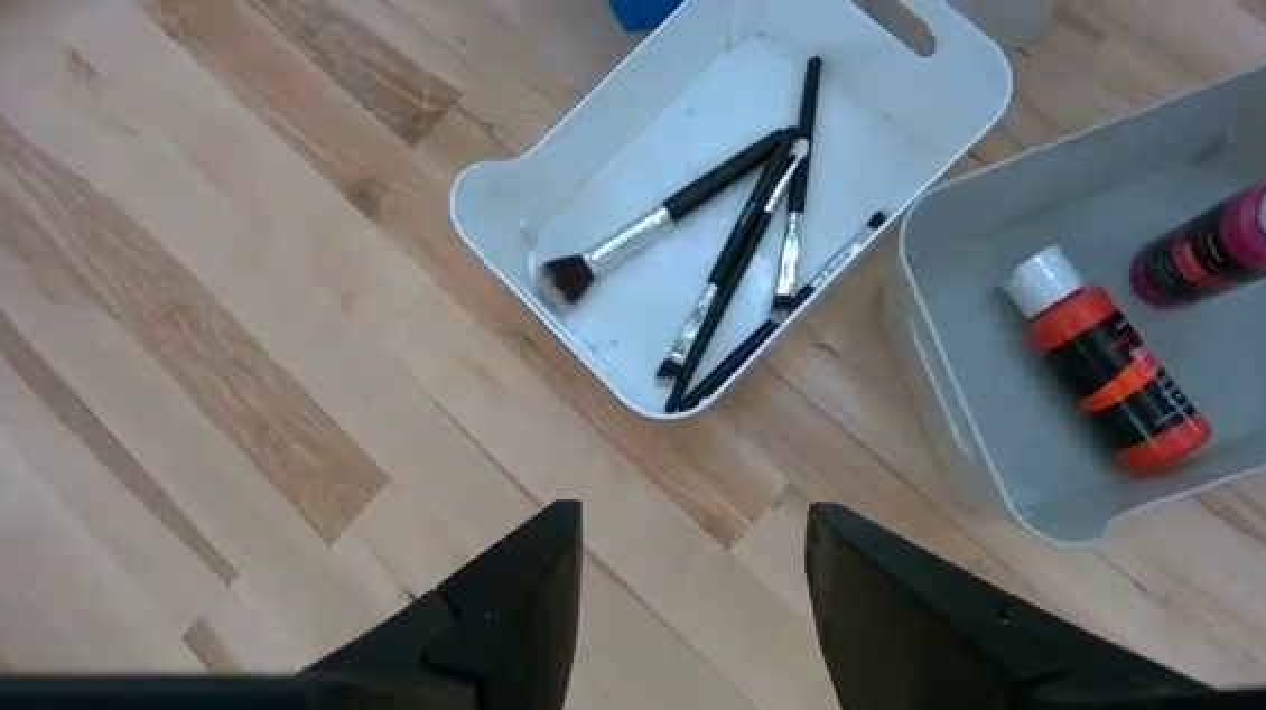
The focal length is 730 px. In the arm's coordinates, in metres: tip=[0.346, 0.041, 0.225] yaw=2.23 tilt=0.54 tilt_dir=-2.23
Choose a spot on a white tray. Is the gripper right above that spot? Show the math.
White tray: at (516, 225)
Where the gripper would land: (726, 526)
Gap right in the picture ~ -0.096 m
Gap up in the picture ~ 0.141 m
Picture right, in the arm's axes = (cos(yaw), sin(yaw)) = (cos(2.23), sin(2.23)) = (-0.612, 0.790)
Picture up, in the arm's axes = (-sin(yaw), cos(yaw)) = (-0.790, -0.612)
Move = gap right * picture right + gap up * picture up = -0.096 * (-0.612, 0.790) + 0.141 * (-0.790, -0.612) = (-0.053, -0.162) m
Goal = tip + move = (0.346, 0.041) + (-0.053, -0.162) = (0.293, -0.121) m
Length of the move = sqrt((-0.053)**2 + (-0.162)**2) = 0.170 m
Lined up (within 0.02 m)? 0.170 >= 0.02, so no
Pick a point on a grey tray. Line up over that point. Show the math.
Grey tray: at (964, 449)
Where the gripper would land: (726, 526)
Gap right in the picture ~ 0.092 m
Gap up in the picture ~ 0.030 m
Picture right, in the arm's axes = (cos(yaw), sin(yaw)) = (cos(2.23), sin(2.23)) = (-0.612, 0.790)
Picture up, in the arm's axes = (-sin(yaw), cos(yaw)) = (-0.790, -0.612)
Move = gap right * picture right + gap up * picture up = 0.092 * (-0.612, 0.790) + 0.030 * (-0.790, -0.612) = (-0.080, 0.054) m
Goal = tip + move = (0.346, 0.041) + (-0.080, 0.054) = (0.266, 0.095) m
Length of the move = sqrt((-0.080)**2 + 0.054**2) = 0.097 m
Already lined up (within 0.02 m)? 0.097 >= 0.02, so no
